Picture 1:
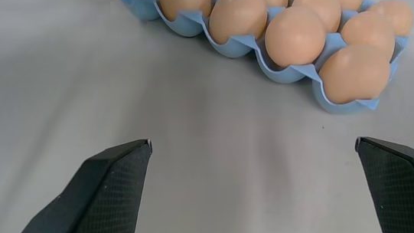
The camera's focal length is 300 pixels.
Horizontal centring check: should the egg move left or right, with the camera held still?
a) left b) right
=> a) left
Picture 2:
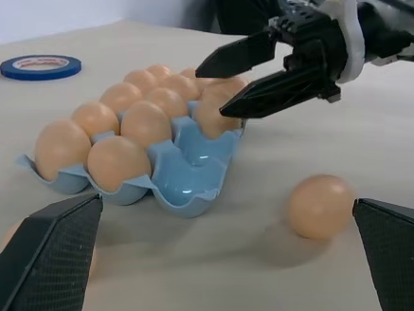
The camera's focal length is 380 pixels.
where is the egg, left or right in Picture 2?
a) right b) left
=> b) left
